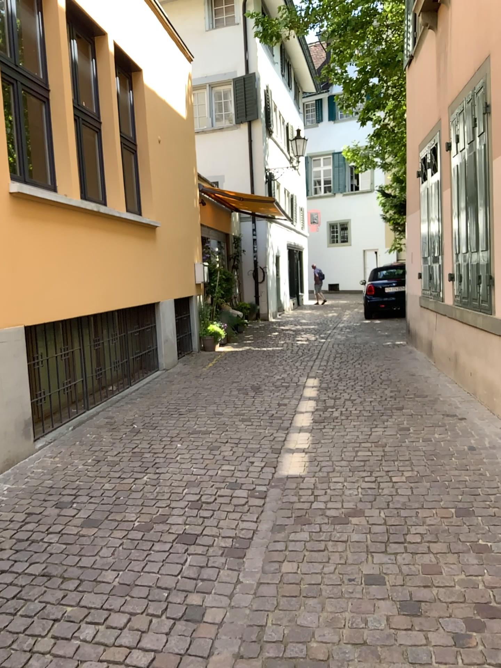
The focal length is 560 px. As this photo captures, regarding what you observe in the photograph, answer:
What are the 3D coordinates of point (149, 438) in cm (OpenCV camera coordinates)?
(-85, 88, 465)

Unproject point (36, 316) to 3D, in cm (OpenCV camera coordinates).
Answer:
(-172, -13, 449)

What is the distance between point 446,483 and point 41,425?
3319mm

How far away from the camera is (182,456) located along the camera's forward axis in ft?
13.9

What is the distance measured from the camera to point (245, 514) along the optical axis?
3.27 metres

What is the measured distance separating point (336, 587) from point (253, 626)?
0.44 meters

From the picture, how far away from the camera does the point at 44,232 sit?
4.55 m

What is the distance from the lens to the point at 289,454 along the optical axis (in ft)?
13.9

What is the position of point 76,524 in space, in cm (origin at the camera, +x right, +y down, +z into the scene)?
(-100, 109, 317)

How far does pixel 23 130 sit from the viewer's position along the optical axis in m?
4.30

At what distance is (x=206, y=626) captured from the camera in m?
2.26

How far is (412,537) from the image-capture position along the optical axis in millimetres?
2850

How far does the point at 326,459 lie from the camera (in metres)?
4.09

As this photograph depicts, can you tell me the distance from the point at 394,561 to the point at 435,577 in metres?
0.21

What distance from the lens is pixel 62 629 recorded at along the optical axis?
227 centimetres

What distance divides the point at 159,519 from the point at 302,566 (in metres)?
0.95

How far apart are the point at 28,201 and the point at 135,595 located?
10.4 ft
